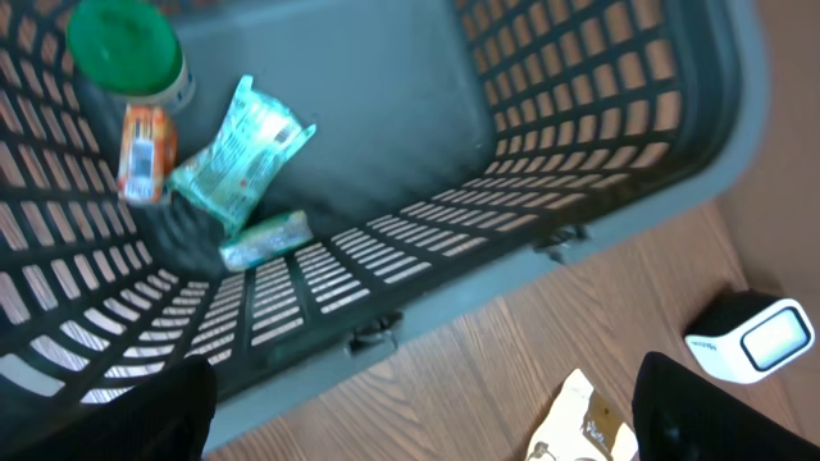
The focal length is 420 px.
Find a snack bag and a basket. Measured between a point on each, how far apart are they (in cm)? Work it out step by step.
Snack bag: pixel (149, 132), depth: about 31.7 cm
Basket: pixel (536, 122), depth: about 39.0 cm
Difference across the image: about 32.0 cm
Depth difference = 39.0 - 31.7 = 7.3 cm
Total distance = sqrt(difference across the image^2 + depth difference^2) = sqrt(32.0^2 + 7.3^2) = 32.8 cm
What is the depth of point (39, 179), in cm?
24.4
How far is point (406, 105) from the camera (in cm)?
43.2
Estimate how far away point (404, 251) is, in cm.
26.8
